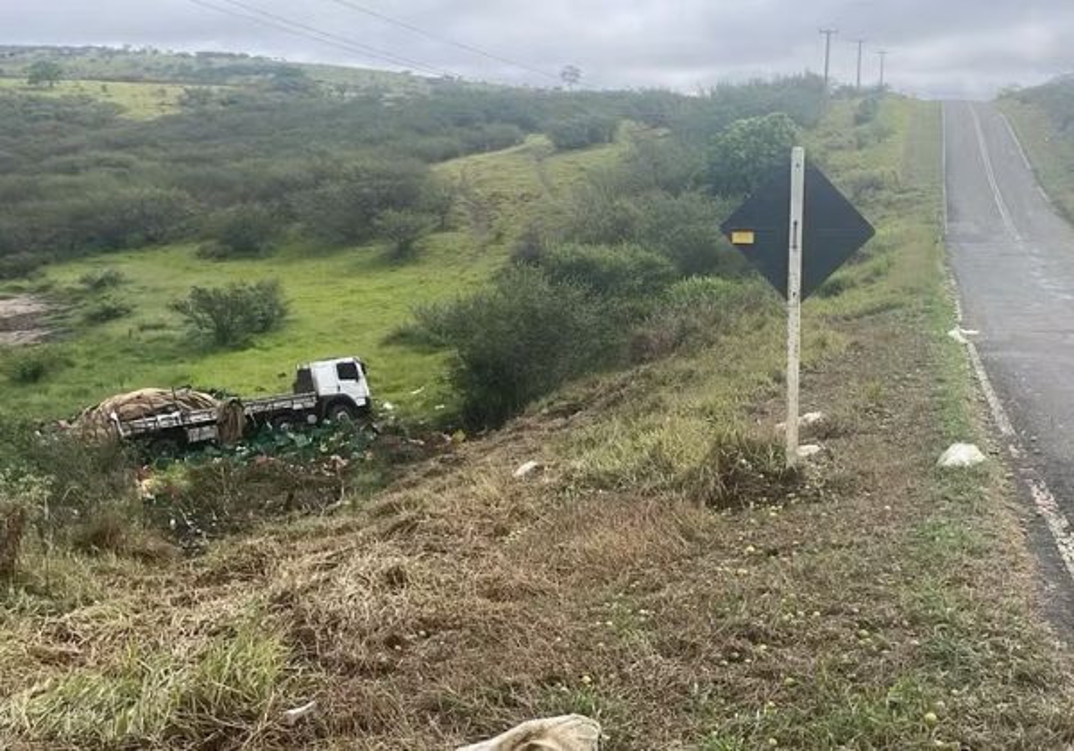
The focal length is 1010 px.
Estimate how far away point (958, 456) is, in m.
8.109
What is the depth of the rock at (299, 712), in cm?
451.8
